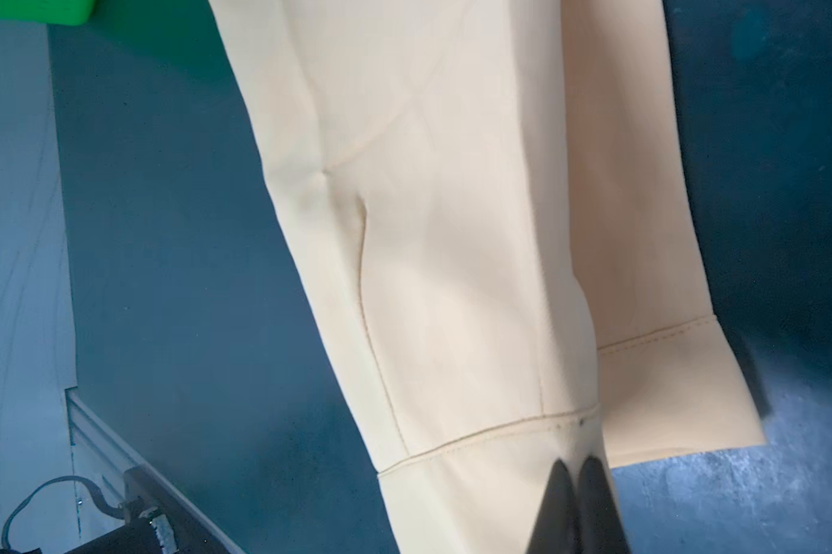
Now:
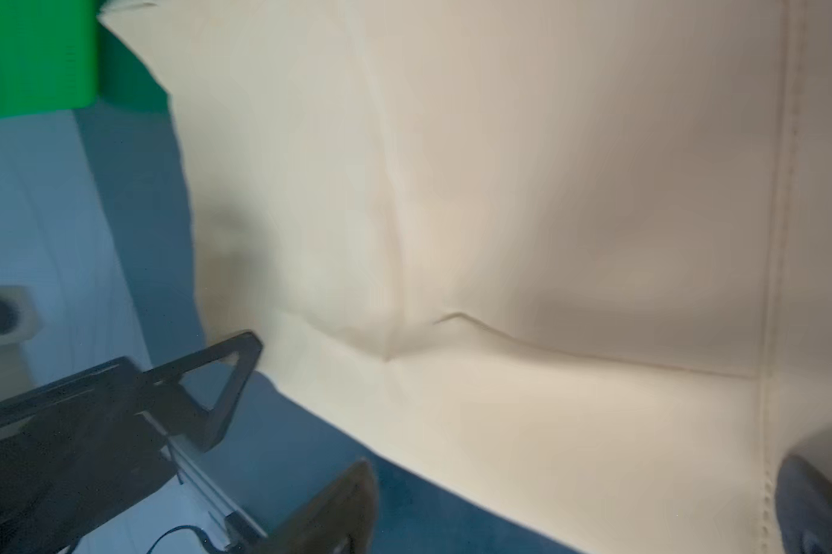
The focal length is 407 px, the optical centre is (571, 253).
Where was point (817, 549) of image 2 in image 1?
on the gripper
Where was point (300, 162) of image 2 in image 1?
[317, 64]
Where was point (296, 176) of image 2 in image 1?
[310, 77]
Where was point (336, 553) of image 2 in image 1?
on the gripper
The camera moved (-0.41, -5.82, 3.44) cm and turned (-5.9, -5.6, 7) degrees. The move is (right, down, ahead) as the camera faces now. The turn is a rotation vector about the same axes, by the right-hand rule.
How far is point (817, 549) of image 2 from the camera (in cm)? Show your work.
In image 1: it moves with the camera, so can't triangulate
Estimated depth ~ 8.0 cm
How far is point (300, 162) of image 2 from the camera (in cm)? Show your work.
In image 1: (317, 64)
Lens distortion: small, but non-square pixels can throw off triangulation
Estimated depth ~ 16.9 cm
